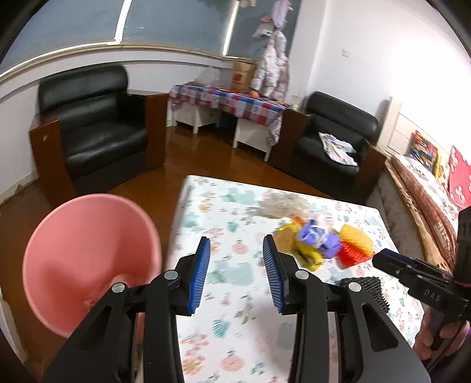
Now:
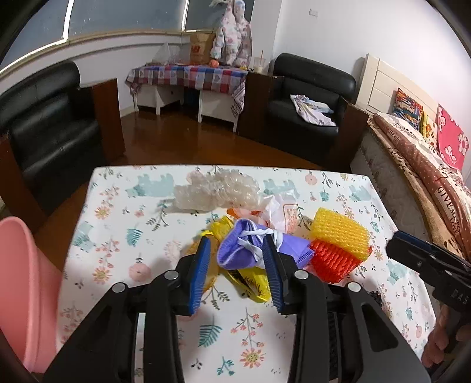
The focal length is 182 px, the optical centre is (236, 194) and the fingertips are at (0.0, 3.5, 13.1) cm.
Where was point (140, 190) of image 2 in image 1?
[232, 198]
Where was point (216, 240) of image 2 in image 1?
[289, 232]
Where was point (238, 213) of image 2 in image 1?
[302, 219]
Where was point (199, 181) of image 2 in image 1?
[277, 198]
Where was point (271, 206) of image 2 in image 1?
[320, 217]
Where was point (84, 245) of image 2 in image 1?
[194, 228]
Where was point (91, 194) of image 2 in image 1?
[190, 193]
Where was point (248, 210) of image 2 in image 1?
[306, 219]
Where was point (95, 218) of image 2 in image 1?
[199, 211]
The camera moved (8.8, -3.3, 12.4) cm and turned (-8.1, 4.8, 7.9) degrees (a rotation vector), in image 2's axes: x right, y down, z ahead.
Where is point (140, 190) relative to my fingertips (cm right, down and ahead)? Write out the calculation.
In image 1: (232, 198)
Lens distortion: too large to triangulate
Depth by eye ~ 21.8 cm
Right of the camera ~ -12.8 cm
Down from the camera ~ -0.5 cm
Offset = (right, down, depth) - fingertips = (-12.8, -0.5, 21.8) - (0.0, 3.5, 13.1) = (-12.8, -4.0, 8.7) cm
Would closing now pinch that exact spot? no
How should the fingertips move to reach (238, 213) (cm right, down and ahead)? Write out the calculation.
In image 1: (302, 219)
Lens distortion: too large to triangulate
Depth by eye ~ 18.1 cm
Right of the camera = (x - centre x) * depth / focal length = (238 - 236) * 18.1 / 182 = 0.2 cm
Down from the camera = (y - centre y) * depth / focal length = (213 - 194) * 18.1 / 182 = 1.9 cm
Offset = (right, down, depth) - fingertips = (0.2, 1.9, 18.1) - (0.0, 3.5, 13.1) = (0.2, -1.6, 5.0) cm
Would closing now pinch that exact spot? no
